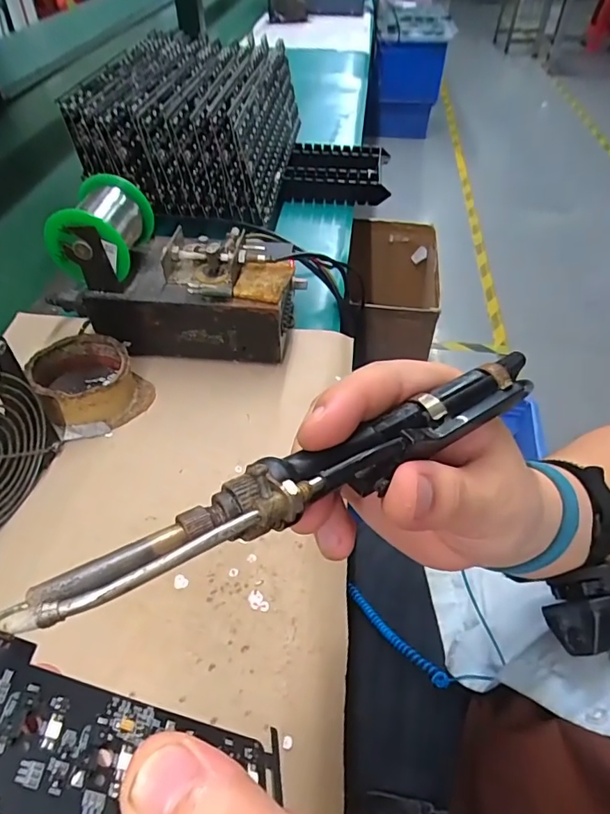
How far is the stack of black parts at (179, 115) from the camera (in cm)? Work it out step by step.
Endpoints: (63, 121), (300, 121)
Real span: about 33.9 cm
Span in pixels = 300 - 63 = 237 px
Focal length: about 500 px
Distance from the camera = focal length * real span / span in pixels = 500 * 33.9 / 237 = 71.5 cm
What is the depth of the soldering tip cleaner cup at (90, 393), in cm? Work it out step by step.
Endpoints: (43, 409), (129, 359)
Real span: about 8.8 cm
Span in pixels = sqrt((129 - 43)^2 + (409 - 359)^2) = 99 px
Distance from the camera = focal length * real span / span in pixels = 500 * 8.8 / 99 = 44.4 cm
